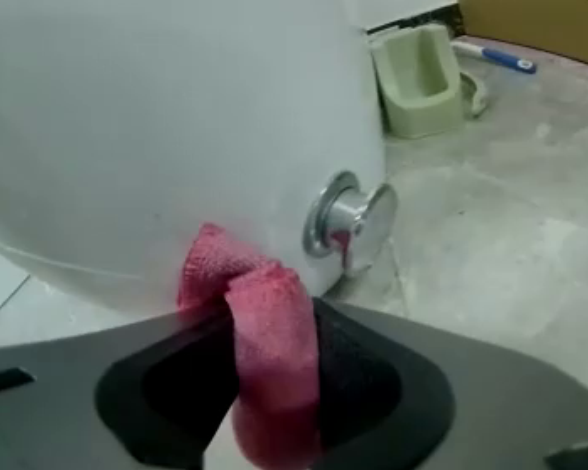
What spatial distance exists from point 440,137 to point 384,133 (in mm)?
77

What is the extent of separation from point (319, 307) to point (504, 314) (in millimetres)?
124

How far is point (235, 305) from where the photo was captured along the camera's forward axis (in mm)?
90

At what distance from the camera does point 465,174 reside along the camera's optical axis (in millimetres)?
218

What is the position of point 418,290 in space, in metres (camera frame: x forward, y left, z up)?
(0.172, -0.086, -0.041)

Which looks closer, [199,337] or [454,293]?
[199,337]

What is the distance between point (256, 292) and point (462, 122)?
1.051 feet

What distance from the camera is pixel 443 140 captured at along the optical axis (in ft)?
0.86

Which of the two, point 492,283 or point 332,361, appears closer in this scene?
point 332,361

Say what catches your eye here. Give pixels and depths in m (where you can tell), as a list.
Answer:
- chrome cap (346, 218)
- toilet bowl (76, 9)
- pink cloth (256, 310): 0.088 m

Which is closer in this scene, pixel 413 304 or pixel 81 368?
pixel 81 368

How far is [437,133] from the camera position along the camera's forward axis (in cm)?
27.4

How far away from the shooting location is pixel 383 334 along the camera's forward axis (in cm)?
8.0

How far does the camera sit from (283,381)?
95mm

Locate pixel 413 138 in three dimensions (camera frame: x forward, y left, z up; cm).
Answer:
(28.7, -15.0, 11.4)

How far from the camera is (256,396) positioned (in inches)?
3.88

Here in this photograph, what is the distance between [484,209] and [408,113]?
150mm

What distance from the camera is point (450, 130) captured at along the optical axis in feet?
0.88
